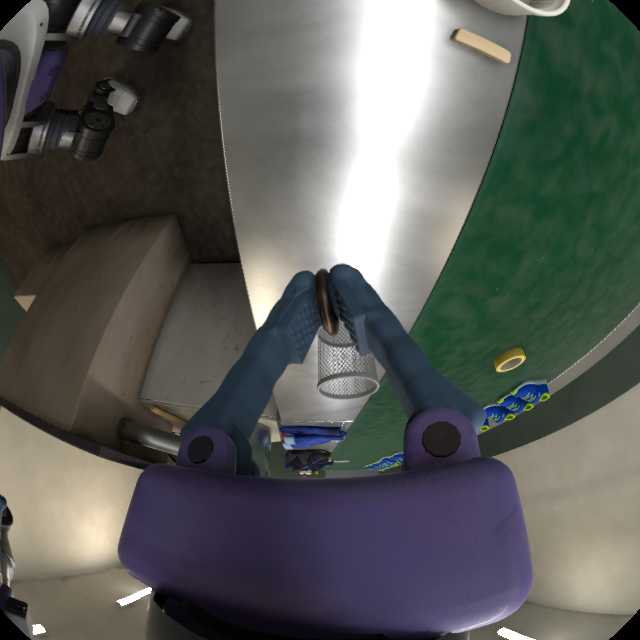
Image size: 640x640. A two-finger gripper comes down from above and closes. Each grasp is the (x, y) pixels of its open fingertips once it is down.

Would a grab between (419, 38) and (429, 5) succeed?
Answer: No

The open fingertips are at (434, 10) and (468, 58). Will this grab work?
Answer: No

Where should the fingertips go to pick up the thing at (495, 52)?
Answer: [[475, 63], [481, 29]]

